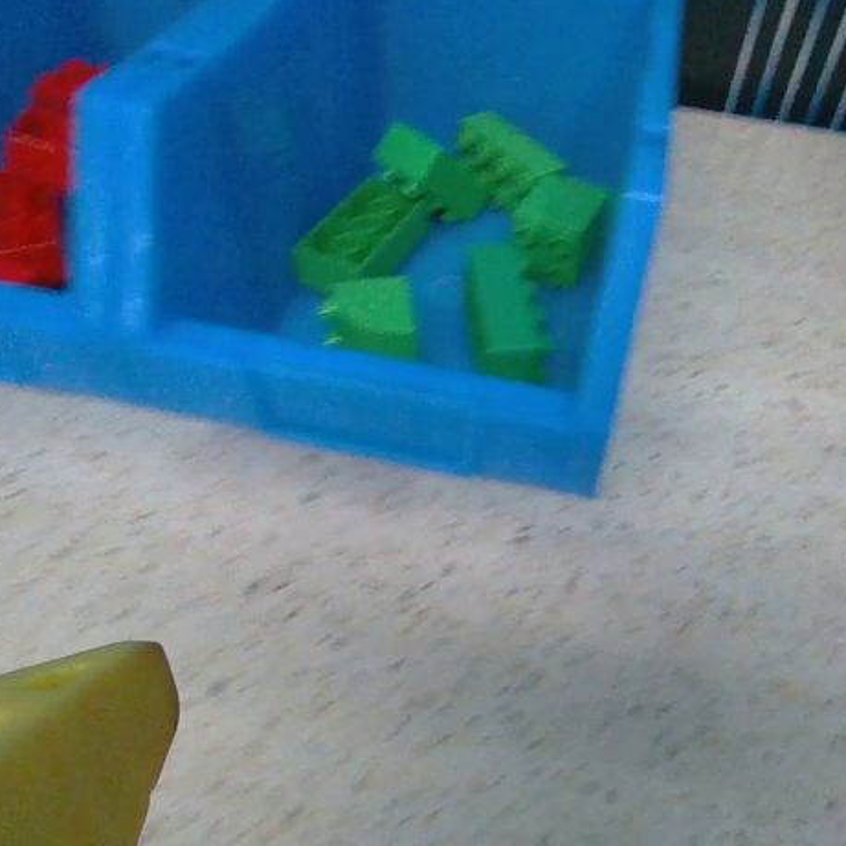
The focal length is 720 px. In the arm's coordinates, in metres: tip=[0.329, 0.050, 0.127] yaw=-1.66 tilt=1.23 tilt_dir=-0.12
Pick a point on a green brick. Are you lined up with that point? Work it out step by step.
Green brick: at (558, 221)
Going straight down, the gripper lands: below the picture
Offset right in the picture ~ 0.021 m
Offset up in the picture ~ 0.235 m
Picture right, in the arm's axes = (cos(yaw), sin(yaw)) = (cos(-1.66), sin(-1.66)) = (-0.089, -0.996)
Picture up, in the arm's axes = (-sin(yaw), cos(yaw)) = (0.996, -0.089)
Move = offset right * picture right + offset up * picture up = 0.021 * (-0.089, -0.996) + 0.235 * (0.996, -0.089) = (0.232, -0.042) m
Goal = tip + move = (0.329, 0.050) + (0.232, -0.042) = (0.561, 0.008) m
Distance to move = sqrt(0.232**2 + (-0.042)**2) = 0.236 m
Lined up (within 0.02 m)? 0.236 >= 0.02, so no
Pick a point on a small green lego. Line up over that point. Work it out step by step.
Small green lego: at (371, 312)
Going straight down, the gripper lands: below the picture
Offset right in the picture ~ -0.049 m
Offset up in the picture ~ 0.167 m
Picture right, in the arm's axes = (cos(yaw), sin(yaw)) = (cos(-1.66), sin(-1.66)) = (-0.089, -0.996)
Picture up, in the arm's axes = (-sin(yaw), cos(yaw)) = (0.996, -0.089)
Move = offset right * picture right + offset up * picture up = -0.049 * (-0.089, -0.996) + 0.167 * (0.996, -0.089) = (0.171, 0.034) m
Goal = tip + move = (0.329, 0.050) + (0.171, 0.034) = (0.500, 0.084) m
Distance to move = sqrt(0.171**2 + 0.034**2) = 0.174 m
Lined up before the move (within 0.02 m)? 0.174 >= 0.02, so no
